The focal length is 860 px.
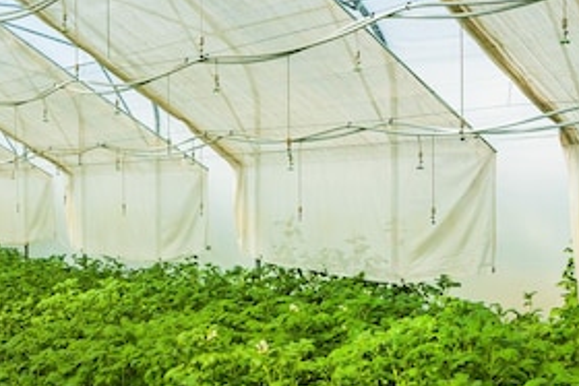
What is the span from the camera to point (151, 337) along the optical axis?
283 inches

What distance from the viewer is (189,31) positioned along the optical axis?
39.2 feet

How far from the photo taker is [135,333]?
7366 millimetres

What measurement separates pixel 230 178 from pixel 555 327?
8217 mm

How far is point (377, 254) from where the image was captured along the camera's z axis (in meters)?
11.9

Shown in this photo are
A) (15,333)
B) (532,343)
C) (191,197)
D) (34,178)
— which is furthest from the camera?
(34,178)

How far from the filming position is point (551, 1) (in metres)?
8.53

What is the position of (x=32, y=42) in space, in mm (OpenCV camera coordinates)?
(-4372, -2556, 14463)

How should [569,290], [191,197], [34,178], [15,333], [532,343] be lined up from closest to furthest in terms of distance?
[532,343]
[15,333]
[569,290]
[191,197]
[34,178]

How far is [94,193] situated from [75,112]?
2.26 m

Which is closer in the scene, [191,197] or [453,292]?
[453,292]

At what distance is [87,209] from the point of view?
18.0m

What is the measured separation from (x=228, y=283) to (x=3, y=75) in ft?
26.2

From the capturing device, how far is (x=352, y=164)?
1228cm

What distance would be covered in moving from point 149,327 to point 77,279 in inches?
156

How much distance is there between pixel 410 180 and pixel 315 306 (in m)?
3.34

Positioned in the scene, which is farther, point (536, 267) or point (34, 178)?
point (34, 178)

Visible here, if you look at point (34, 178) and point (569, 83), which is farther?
point (34, 178)

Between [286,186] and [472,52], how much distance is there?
419 centimetres

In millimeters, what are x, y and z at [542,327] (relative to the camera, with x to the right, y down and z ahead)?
(2069, 1109, 7196)

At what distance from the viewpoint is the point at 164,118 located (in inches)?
594

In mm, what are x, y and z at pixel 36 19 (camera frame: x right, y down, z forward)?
(-4100, -2803, 13803)

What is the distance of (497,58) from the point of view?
952 centimetres
